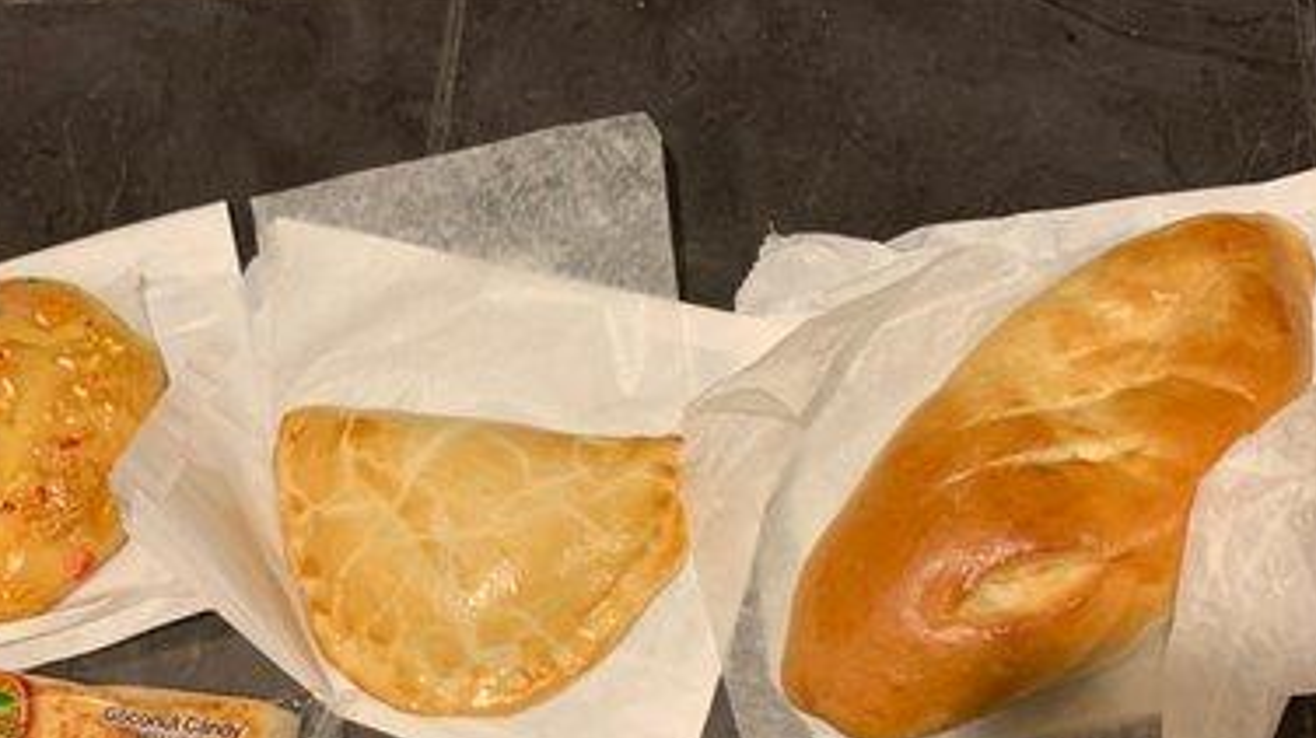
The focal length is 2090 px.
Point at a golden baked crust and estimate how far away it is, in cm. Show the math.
Position in the image: (1051, 480)
Endpoints: (827, 718), (1289, 229)
Size in the image = √((1289 − 827)² + (718 − 229)²) = 673 px
Physical size ≈ 20.3 cm
Distance from the camera = focal length × physical size ÷ size in the image = 2090 × 20.3 ÷ 673 = 63.0 cm
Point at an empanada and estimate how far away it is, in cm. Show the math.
Position in the image: (470, 550)
Endpoints: (285, 540), (680, 561)
Size in the image = √((680 − 285)² + (561 − 540)²) = 396 px
Physical size ≈ 13.2 cm
Distance from the camera = focal length × physical size ÷ size in the image = 2090 × 13.2 ÷ 396 = 69.7 cm
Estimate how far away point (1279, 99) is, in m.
0.74
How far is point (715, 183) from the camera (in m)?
0.77
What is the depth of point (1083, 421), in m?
0.63
